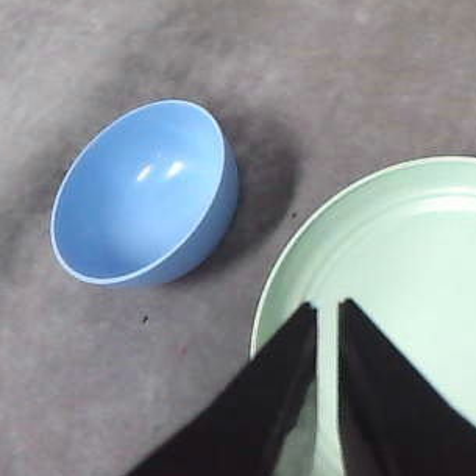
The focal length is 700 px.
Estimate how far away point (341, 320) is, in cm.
11.6
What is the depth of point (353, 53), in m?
0.516
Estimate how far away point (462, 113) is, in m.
0.448
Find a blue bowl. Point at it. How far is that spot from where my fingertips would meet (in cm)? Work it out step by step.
Where the fingertips would meet: at (330, 324), depth ≈ 12.3 cm
Blue bowl: at (144, 208), depth ≈ 50.9 cm
Forward = object depth − fingertip depth = 50.9 − 12.3 = 38.6 cm
Right of the fingertips ≈ -13.1 cm
Down from the fingertips ≈ 0.9 cm
Straight-line distance = √(forward² + right² + down²) = √(38.6² + (-13.1)² + 0.9²) = 40.8 cm
